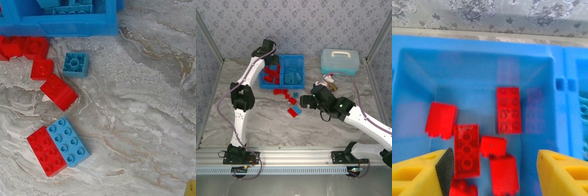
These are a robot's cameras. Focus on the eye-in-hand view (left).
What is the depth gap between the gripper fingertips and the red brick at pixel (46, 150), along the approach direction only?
Looks like 18.5 cm.

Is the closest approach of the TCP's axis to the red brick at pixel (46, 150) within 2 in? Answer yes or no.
No

